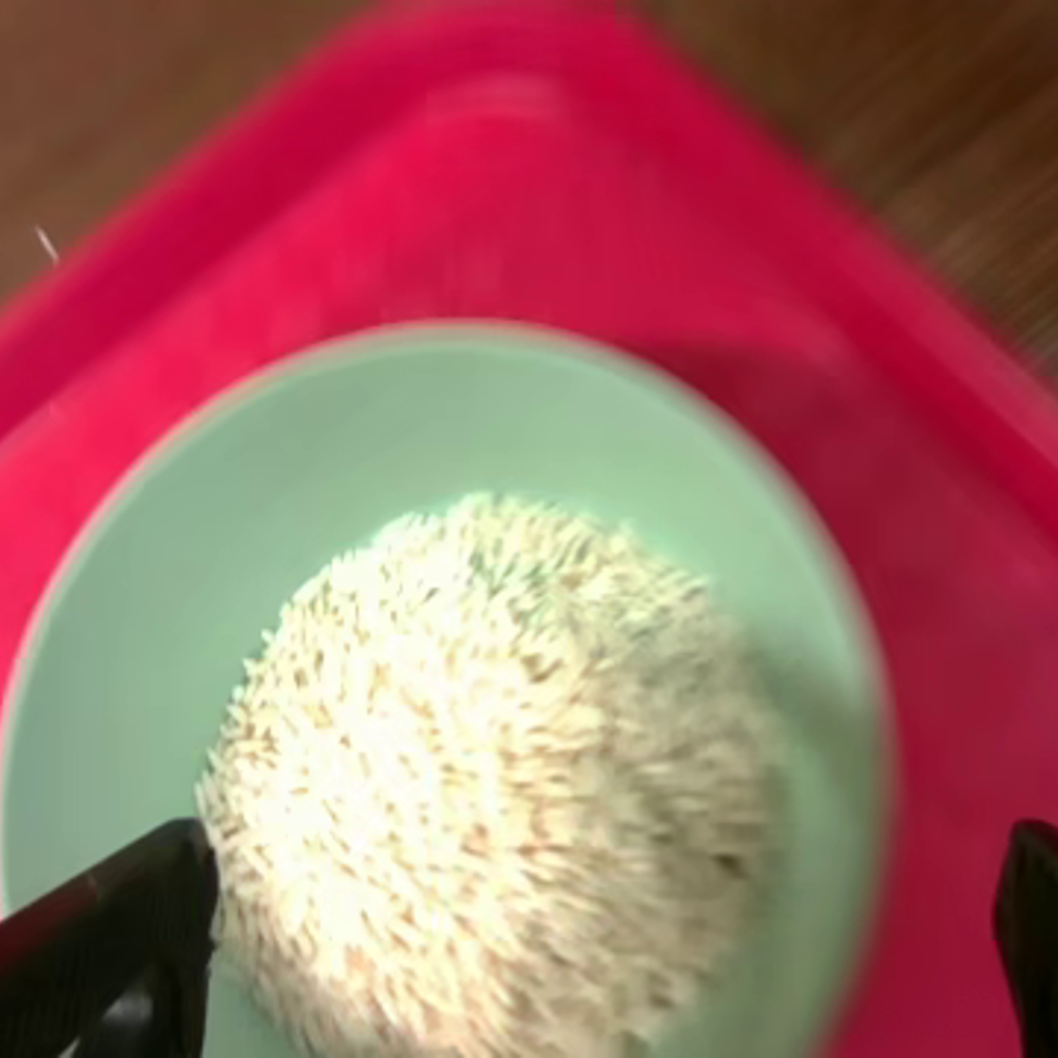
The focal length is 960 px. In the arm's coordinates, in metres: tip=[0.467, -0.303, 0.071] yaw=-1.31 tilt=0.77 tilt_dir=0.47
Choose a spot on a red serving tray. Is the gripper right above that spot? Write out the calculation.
Red serving tray: pixel (492, 166)
Where the gripper would land: (682, 852)
Offset right in the picture ≈ -0.039 m
Offset up in the picture ≈ 0.135 m
Picture right, in the arm's axes = (cos(yaw), sin(yaw)) = (cos(-1.31), sin(-1.31)) = (0.258, -0.966)
Picture up, in the arm's axes = (-sin(yaw), cos(yaw)) = (0.966, 0.258)
Move = offset right × picture right + offset up × picture up = -0.039 × (0.258, -0.966) + 0.135 × (0.966, 0.258) = (0.120, 0.073) m
New position = tip + move = (0.467, -0.303) + (0.120, 0.073) = (0.587, -0.230) m
Distance to move = √(0.120² + 0.073²) = 0.140 m
Lined up (within 0.02 m)? 0.140 ≥ 0.02, so no
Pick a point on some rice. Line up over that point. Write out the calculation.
Rice: pixel (486, 792)
Where the gripper would land: (682, 852)
Offset right in the picture ≈ -0.030 m
Offset up in the picture ≈ 0.009 m
Picture right, in the arm's axes = (cos(yaw), sin(yaw)) = (cos(-1.31), sin(-1.31)) = (0.258, -0.966)
Picture up, in the arm's axes = (-sin(yaw), cos(yaw)) = (0.966, 0.258)
Move = offset right × picture right + offset up × picture up = -0.030 × (0.258, -0.966) + 0.009 × (0.966, 0.258) = (0.001, 0.031) m
New position = tip + move = (0.467, -0.303) + (0.001, 0.031) = (0.468, -0.272) m
Distance to move = √(0.001² + 0.031²) = 0.031 m
Lined up before the move (within 0.02 m)? 0.031 ≥ 0.02, so no
